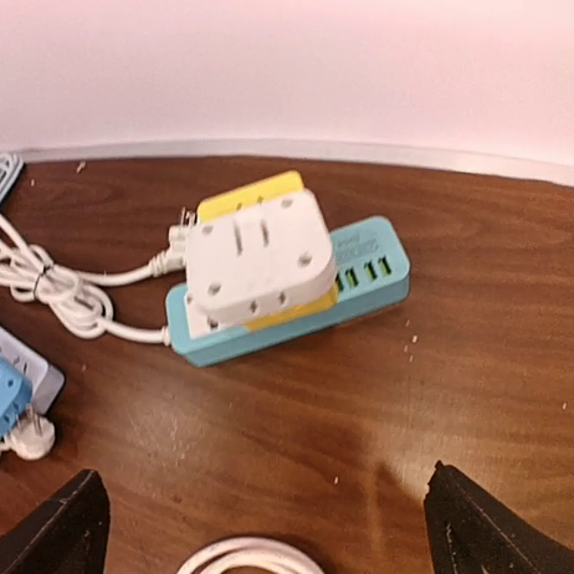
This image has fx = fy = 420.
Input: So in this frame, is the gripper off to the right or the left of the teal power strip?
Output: left
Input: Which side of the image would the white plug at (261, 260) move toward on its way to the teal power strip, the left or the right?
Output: right
